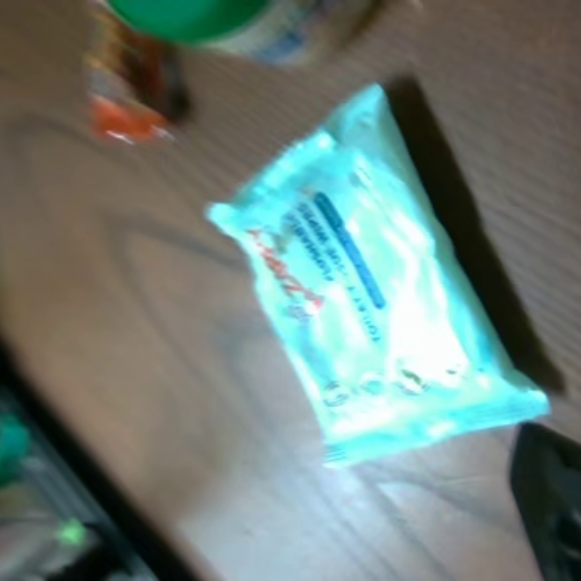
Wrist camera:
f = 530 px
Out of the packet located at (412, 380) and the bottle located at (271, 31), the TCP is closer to the packet.
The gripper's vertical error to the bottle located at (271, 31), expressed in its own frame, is 3.0 inches up.
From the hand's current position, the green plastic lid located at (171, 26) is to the left.
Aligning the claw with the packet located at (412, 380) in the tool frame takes 2.5 inches right and 1.6 inches down.
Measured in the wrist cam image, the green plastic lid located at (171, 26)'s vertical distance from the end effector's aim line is 3.1 inches up.
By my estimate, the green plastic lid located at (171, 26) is 6.3 inches from the camera.
